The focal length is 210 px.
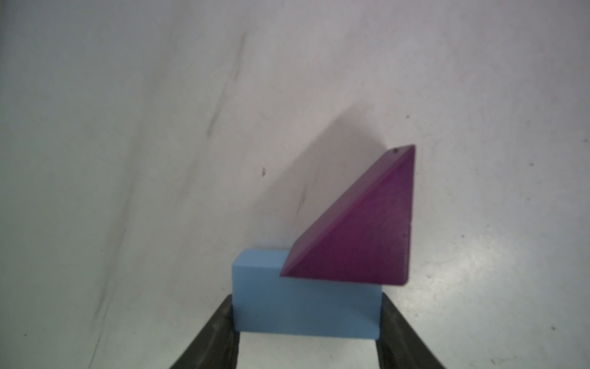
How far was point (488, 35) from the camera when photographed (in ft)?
0.242

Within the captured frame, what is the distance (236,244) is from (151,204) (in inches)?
1.77

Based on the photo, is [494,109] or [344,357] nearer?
[494,109]

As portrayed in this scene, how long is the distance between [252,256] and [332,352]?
0.058 meters

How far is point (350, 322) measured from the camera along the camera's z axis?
0.079 meters

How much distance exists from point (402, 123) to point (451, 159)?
0.023 metres

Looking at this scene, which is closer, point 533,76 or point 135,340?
point 533,76

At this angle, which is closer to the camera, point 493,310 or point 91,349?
point 493,310

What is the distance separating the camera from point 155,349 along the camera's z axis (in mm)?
108

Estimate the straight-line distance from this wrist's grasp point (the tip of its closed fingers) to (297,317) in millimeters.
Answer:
16

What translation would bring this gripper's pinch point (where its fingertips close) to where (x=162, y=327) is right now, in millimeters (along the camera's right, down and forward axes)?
(-72, 19, 11)

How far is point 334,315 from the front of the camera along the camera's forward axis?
0.079 meters

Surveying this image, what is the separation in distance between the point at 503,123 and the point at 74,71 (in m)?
0.181

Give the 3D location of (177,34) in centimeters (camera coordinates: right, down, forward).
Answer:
(-5.3, -6.0, 8.8)

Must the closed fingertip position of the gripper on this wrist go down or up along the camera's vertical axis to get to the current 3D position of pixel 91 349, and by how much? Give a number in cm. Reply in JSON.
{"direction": "down", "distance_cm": 3.4}

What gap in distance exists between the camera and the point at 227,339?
0.080 m

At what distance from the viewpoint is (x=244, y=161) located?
9.1 centimetres

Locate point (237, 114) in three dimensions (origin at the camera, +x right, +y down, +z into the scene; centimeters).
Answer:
(-2.7, -2.8, 8.9)

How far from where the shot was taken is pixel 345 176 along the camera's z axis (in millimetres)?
86

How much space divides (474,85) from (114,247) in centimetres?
17.2

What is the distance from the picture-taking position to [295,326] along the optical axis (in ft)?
0.264

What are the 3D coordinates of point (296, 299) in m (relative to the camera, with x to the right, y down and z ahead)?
(-0.002, 0.041, 0.079)

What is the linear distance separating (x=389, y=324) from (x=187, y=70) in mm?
125

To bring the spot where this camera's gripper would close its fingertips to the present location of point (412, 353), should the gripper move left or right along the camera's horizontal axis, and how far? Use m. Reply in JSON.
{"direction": "right", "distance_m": 0.034}

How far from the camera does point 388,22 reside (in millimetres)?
78
